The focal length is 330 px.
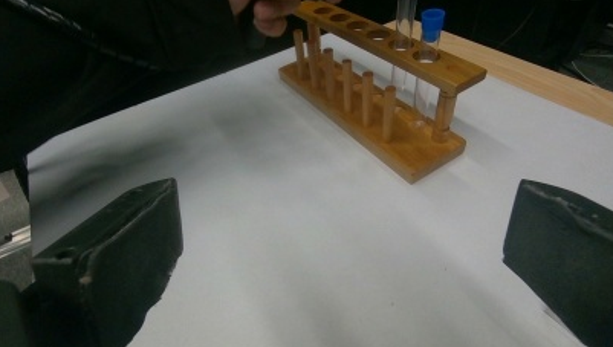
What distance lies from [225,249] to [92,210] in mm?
144

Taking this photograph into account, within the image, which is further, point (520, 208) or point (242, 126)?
point (242, 126)

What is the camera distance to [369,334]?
20.8 centimetres

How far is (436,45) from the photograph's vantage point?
0.26 m

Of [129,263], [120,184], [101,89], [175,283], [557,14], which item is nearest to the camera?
[129,263]

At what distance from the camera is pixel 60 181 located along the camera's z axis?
0.34 m

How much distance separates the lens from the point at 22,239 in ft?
3.84

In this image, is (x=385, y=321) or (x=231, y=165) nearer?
(x=385, y=321)

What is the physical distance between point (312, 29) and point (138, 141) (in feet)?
0.78

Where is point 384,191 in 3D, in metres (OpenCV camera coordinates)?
(0.068, 0.016, 0.288)

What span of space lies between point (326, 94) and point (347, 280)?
0.22m

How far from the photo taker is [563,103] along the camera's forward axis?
14.88 inches

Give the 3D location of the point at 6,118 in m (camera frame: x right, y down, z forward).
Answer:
(-0.216, -0.040, 0.240)

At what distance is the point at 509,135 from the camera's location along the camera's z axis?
321 millimetres

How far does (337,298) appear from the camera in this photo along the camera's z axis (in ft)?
0.74

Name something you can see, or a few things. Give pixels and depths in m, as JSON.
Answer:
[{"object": "white mat", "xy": [291, 242], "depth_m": 0.261}]

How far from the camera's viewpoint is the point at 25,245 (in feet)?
3.79

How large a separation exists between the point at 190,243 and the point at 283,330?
0.350 feet
